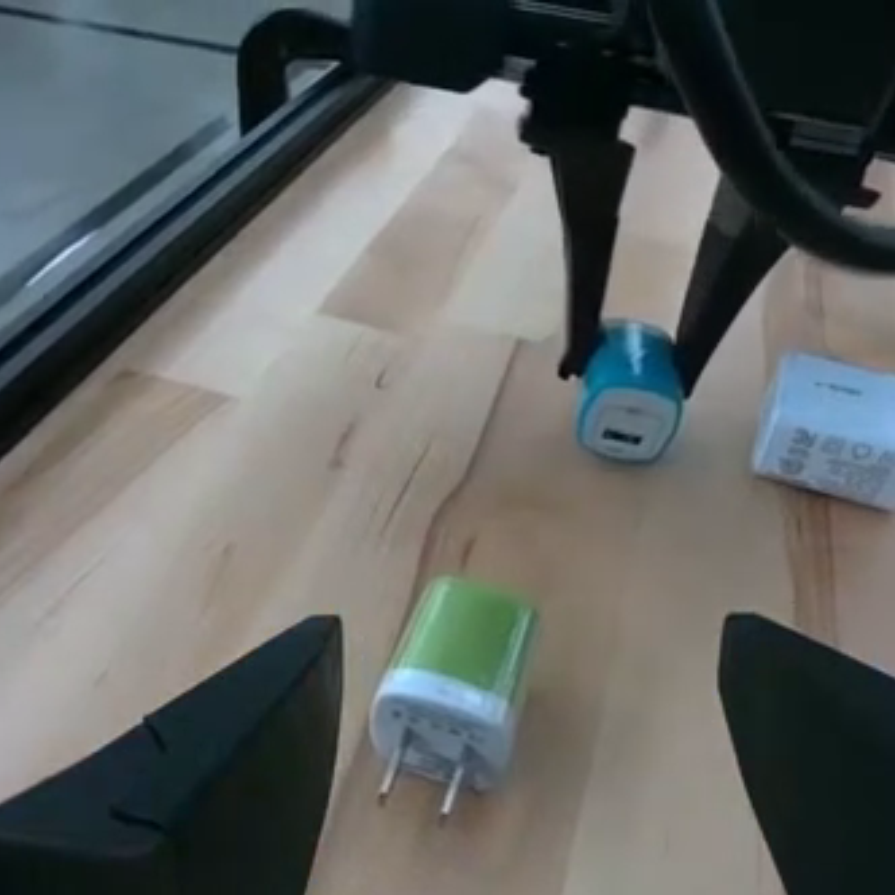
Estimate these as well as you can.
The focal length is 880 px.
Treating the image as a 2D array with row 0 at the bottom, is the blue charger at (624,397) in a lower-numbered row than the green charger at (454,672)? no
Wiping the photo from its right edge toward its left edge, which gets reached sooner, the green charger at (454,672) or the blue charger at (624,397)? the blue charger
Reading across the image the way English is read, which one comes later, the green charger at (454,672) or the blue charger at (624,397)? the blue charger
